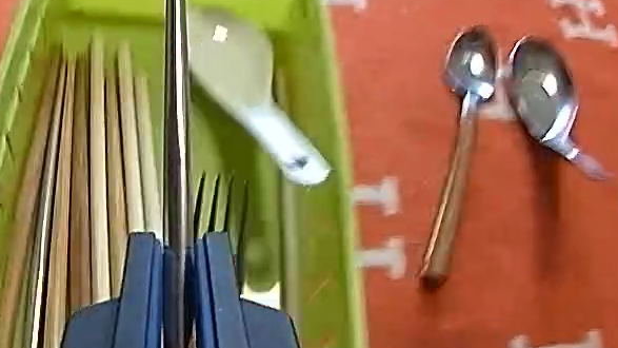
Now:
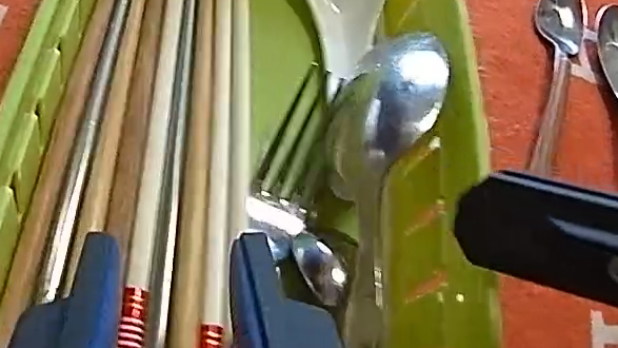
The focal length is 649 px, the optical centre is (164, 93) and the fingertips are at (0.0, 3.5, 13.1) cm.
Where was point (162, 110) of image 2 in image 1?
[100, 220]
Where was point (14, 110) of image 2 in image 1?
out of view
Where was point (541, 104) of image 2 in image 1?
[449, 156]
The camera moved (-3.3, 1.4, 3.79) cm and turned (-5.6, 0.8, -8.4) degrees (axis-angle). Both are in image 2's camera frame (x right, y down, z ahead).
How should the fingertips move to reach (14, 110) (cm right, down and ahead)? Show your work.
Same point in image 1: out of view, so can't triangulate
Depth by eye ≈ 13.4 cm
Right of the camera = (x - centre x) · depth / focal length = (14 - 164) · 13.4 / 649 = -3.1 cm
Down from the camera = (y - centre y) · depth / focal length = (110 - 93) · 13.4 / 649 = 0.4 cm
From the fingertips = (right, down, depth) - fingertips = (-3.1, 0.4, 13.4) - (0.0, 3.5, 13.1) = (-3.1, -3.1, 0.3) cm
Between the fingers? no
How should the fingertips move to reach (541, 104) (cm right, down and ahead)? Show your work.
Same point in image 1: (449, 156)
Lens distortion: too large to triangulate
Depth by eye ≈ 23.0 cm
Right of the camera ≈ 15.2 cm
Down from the camera ≈ 0.4 cm
From the fingertips = (right, down, depth) - fingertips = (15.2, 0.4, 23.0) - (0.0, 3.5, 13.1) = (15.2, -3.1, 9.9) cm
Between the fingers? no
